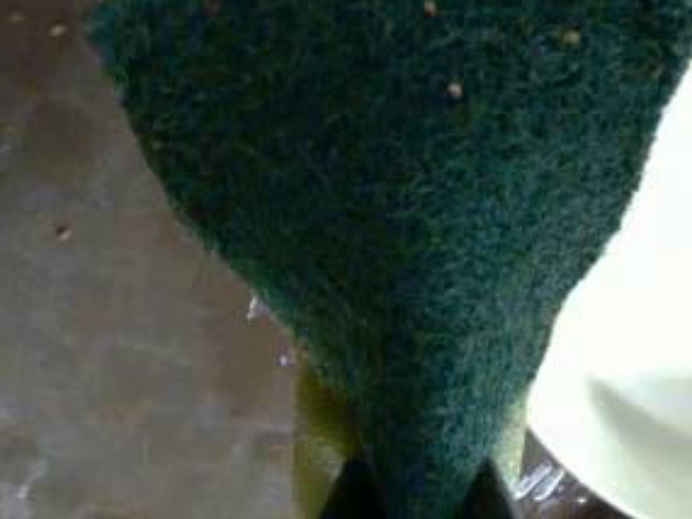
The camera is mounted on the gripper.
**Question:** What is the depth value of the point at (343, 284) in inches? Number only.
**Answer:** 2.9

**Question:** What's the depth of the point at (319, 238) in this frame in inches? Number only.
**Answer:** 2.9

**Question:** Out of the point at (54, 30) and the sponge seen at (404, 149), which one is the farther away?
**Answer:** point at (54, 30)

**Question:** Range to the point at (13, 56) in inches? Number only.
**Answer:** 4.4

